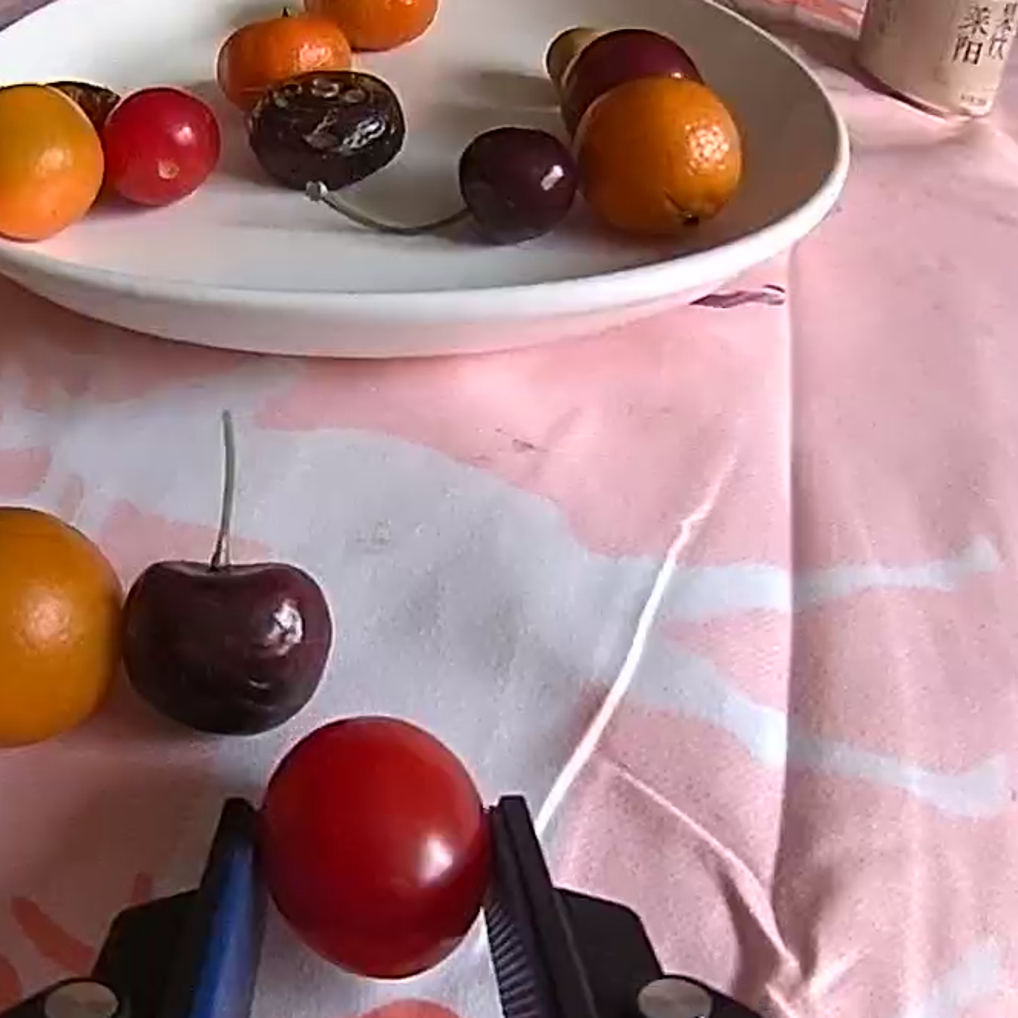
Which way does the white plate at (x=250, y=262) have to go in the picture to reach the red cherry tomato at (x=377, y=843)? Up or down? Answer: down
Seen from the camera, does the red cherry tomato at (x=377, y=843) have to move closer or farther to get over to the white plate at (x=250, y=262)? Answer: farther
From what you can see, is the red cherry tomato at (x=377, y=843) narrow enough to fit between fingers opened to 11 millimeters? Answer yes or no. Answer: no
